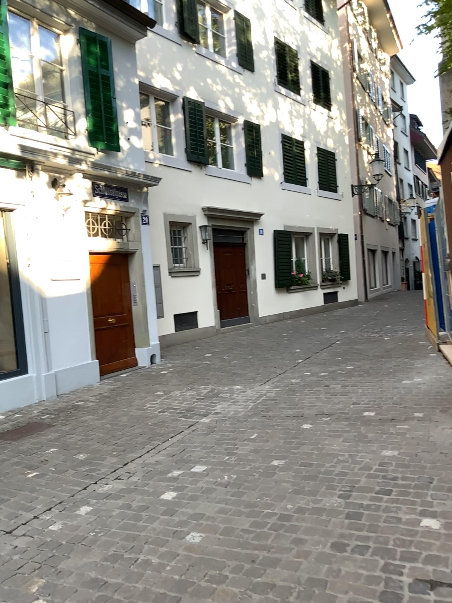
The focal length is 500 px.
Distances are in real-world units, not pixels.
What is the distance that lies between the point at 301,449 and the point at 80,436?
7.06 feet

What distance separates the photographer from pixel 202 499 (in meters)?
3.09

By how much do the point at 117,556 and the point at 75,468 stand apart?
146cm

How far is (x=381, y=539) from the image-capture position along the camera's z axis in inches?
95.3

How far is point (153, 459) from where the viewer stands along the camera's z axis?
153 inches

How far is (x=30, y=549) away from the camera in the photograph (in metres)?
2.69

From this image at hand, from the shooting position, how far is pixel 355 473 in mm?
3221

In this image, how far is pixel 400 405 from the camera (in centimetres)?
461

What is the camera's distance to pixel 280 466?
11.4ft

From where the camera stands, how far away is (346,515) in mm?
2688

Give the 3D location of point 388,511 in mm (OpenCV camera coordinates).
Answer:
(875, 1156, 2684)

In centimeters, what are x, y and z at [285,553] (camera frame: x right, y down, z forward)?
(29, 123, 239)

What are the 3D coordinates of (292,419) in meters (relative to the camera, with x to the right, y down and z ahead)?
(0.61, 1.13, 4.55)

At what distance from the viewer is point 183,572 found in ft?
7.61
